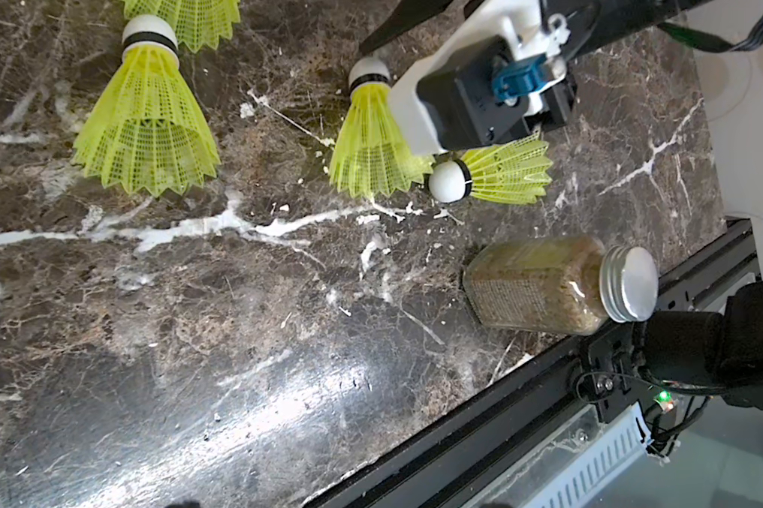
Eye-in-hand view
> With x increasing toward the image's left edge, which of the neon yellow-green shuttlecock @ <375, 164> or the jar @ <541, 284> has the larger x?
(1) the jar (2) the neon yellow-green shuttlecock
(2)
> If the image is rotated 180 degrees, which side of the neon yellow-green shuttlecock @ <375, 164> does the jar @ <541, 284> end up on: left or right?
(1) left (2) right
(1)
